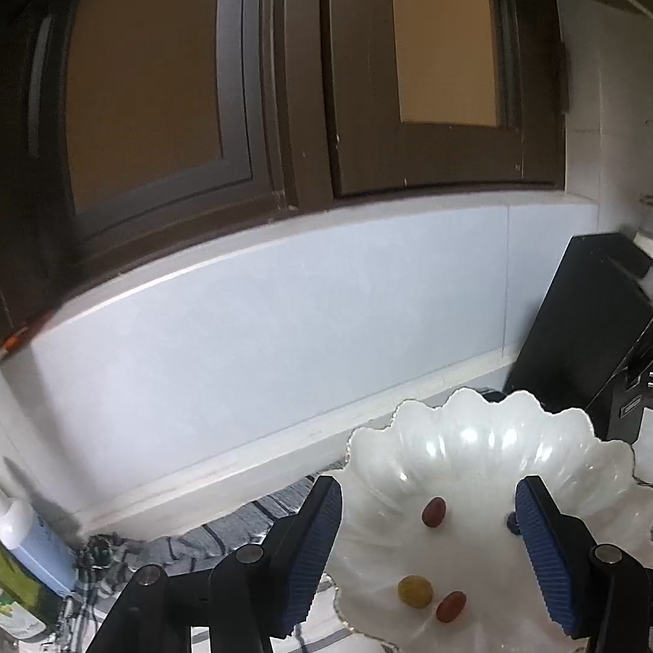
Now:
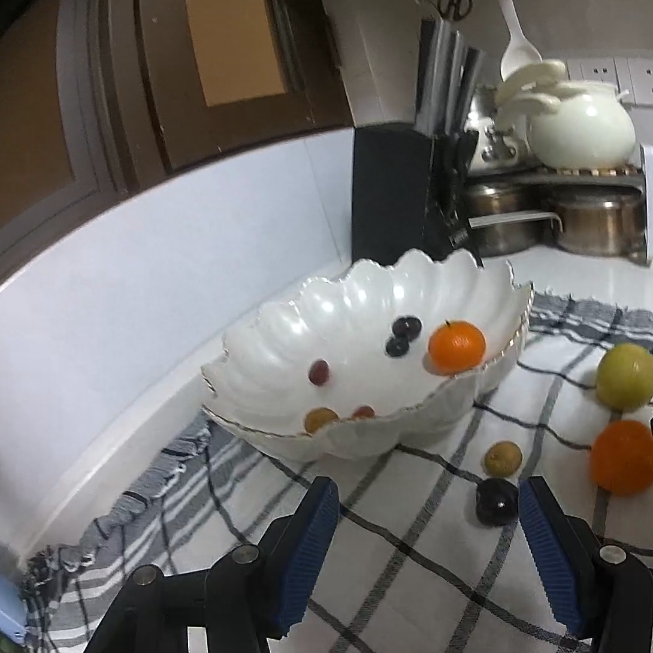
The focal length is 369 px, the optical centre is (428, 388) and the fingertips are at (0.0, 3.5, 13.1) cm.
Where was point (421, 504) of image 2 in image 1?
out of view
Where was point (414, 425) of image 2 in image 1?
out of view
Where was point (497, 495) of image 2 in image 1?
out of view
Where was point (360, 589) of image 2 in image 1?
out of view
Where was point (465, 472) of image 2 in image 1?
out of view
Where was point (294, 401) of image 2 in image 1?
[402, 530]
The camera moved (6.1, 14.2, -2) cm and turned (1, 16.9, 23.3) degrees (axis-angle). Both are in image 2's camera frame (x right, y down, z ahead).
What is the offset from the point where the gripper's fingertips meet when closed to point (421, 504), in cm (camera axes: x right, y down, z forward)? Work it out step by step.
In image 1: out of view, so can't triangulate
Estimated depth ≈ 21.9 cm
Right of the camera ≈ -0.4 cm
Down from the camera ≈ 7.1 cm
Offset = (right, down, depth) − fingertips = (-0.4, 7.1, 21.9) − (0.0, 3.5, 13.1) = (-0.4, 3.6, 8.8) cm
Between the fingers? no
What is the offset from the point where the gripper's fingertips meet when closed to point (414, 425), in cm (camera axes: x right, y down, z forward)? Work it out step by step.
In image 1: out of view, so can't triangulate
Estimated depth ≈ 21.2 cm
Right of the camera = (x − centre x) × depth / focal length = (414 − 428) × 21.2 / 369 = -0.8 cm
Down from the camera = (y − centre y) × depth / focal length = (425 − 388) × 21.2 / 369 = 2.1 cm
Offset = (right, down, depth) − fingertips = (-0.8, 2.1, 21.2) − (0.0, 3.5, 13.1) = (-0.8, -1.4, 8.1) cm
Between the fingers? no
